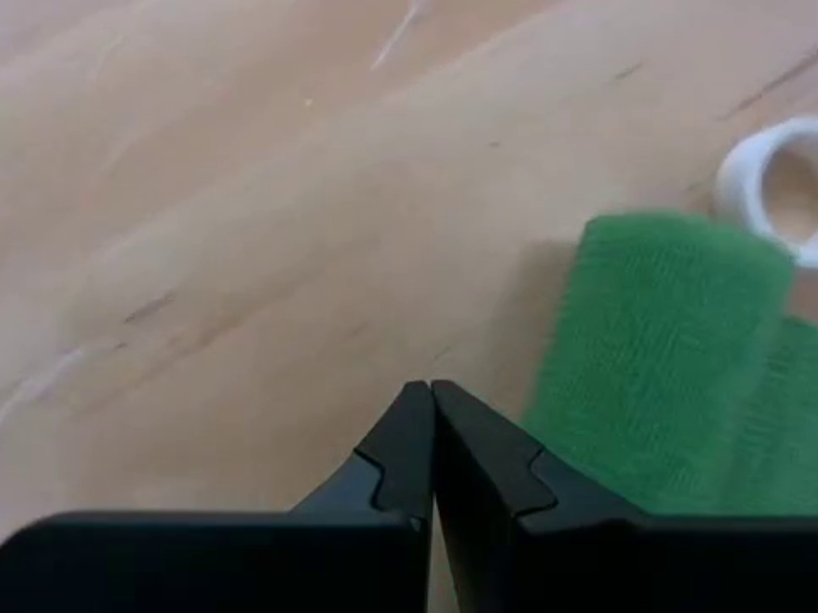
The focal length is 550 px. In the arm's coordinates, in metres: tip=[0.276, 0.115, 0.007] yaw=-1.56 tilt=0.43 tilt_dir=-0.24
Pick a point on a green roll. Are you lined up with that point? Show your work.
Green roll: at (726, 411)
Going straight down, the gripper lands at: (417, 397)
Offset right in the image ≈ 0.065 m
Offset up in the image ≈ -0.002 m
Image right, in the arm's axes = (cos(yaw), sin(yaw)) = (cos(-1.56), sin(-1.56)) = (0.011, -1.000)
Image up, in the arm's axes = (-sin(yaw), cos(yaw)) = (1.000, 0.011)
Move = offset right * image right + offset up * image up = 0.065 * (0.011, -1.000) + (-0.002) * (1.000, 0.011) = (-0.001, -0.065) m
New position = tip + move = (0.276, 0.115) + (-0.001, -0.065) = (0.275, 0.050) m
Length of the move = sqrt((-0.001)^2 + (-0.065)^2) = 0.065 m
Lined up (within 0.02 m)? 0.065 >= 0.02, so no
